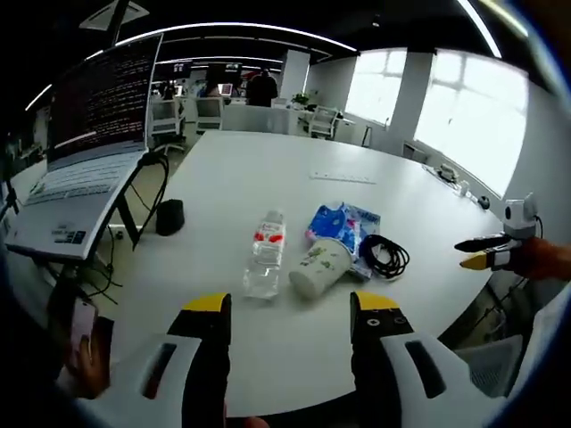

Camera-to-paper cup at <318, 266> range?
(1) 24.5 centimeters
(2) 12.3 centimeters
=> (1)
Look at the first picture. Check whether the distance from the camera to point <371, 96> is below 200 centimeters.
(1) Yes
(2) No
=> (2)
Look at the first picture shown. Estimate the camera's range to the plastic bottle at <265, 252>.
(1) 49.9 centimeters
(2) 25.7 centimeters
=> (2)
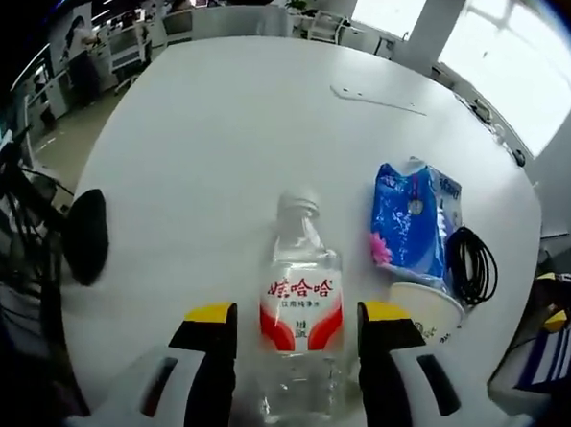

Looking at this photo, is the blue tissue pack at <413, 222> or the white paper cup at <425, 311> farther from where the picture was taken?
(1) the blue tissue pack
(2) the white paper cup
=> (1)
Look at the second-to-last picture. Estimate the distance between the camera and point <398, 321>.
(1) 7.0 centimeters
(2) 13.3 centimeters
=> (1)
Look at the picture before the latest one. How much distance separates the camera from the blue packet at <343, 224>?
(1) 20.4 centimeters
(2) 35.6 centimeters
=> (2)
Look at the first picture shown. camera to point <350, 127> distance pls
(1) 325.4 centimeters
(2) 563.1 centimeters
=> (1)
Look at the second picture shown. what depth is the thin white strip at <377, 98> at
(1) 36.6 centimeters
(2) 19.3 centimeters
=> (1)
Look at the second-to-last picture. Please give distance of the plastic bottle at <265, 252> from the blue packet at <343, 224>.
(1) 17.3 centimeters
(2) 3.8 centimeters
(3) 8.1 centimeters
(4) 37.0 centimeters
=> (1)
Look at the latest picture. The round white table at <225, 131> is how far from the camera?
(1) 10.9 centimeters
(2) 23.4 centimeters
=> (2)
